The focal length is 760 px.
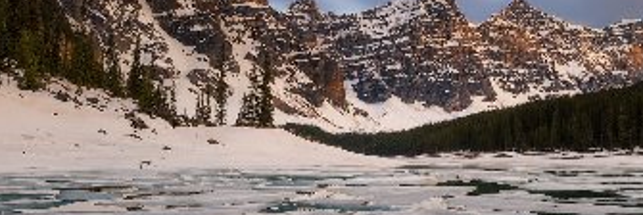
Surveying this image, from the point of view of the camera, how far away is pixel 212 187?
22431mm

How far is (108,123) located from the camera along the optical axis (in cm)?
4897

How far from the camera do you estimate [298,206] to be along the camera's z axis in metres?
15.8

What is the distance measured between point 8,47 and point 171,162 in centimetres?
3124

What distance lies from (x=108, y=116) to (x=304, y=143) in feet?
44.2

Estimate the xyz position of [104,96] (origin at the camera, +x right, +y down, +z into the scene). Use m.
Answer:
(-17.49, -0.84, 62.98)

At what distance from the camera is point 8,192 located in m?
19.1

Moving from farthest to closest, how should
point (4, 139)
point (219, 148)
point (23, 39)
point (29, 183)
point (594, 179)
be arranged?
point (23, 39) > point (219, 148) > point (4, 139) > point (594, 179) > point (29, 183)

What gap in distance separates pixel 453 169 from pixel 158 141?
18.6 m

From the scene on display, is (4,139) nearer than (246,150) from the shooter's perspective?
Yes

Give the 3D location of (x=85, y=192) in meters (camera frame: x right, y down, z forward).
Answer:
(-5.93, 2.16, 19.60)

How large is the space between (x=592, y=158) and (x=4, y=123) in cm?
5507

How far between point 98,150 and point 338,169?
12.5m

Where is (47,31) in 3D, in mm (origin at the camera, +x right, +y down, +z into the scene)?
(-28603, -7917, 81969)

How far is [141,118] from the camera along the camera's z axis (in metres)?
56.2

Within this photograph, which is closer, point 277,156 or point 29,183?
point 29,183

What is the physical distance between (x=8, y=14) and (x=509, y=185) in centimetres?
6080

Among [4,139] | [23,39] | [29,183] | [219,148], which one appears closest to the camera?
[29,183]

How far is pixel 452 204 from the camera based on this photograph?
55.2ft

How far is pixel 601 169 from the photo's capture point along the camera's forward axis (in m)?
44.8

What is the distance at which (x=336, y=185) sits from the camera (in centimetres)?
2440

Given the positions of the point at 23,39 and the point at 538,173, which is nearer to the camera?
the point at 538,173

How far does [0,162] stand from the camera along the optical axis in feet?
109
